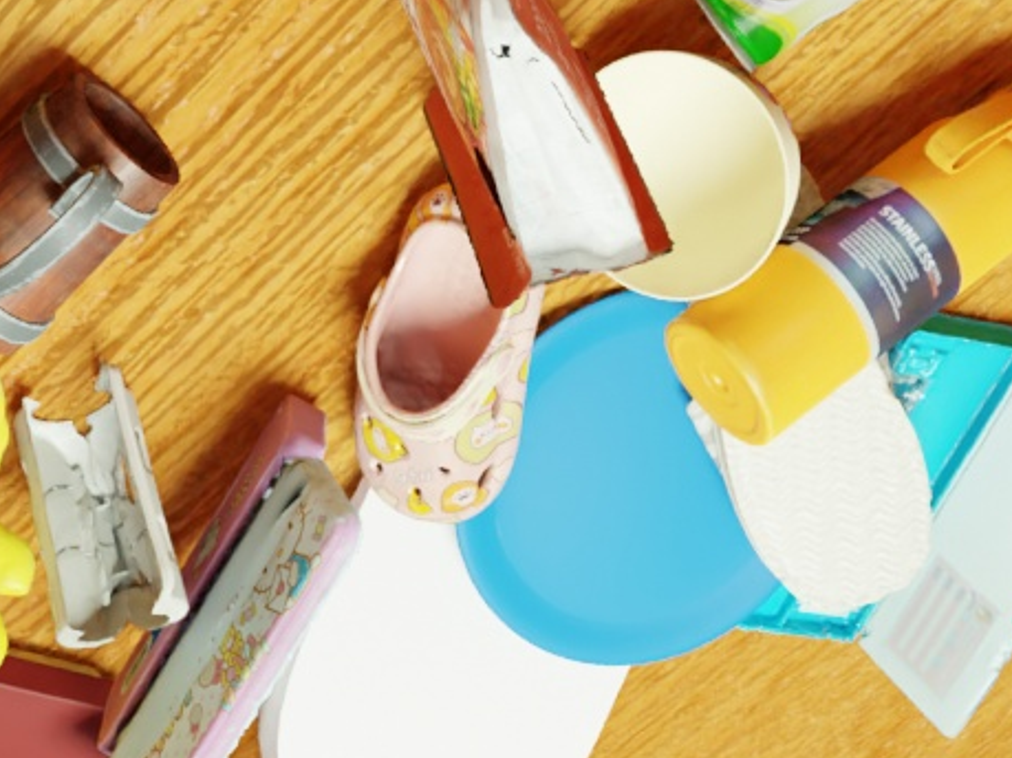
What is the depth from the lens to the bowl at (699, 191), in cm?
96.8
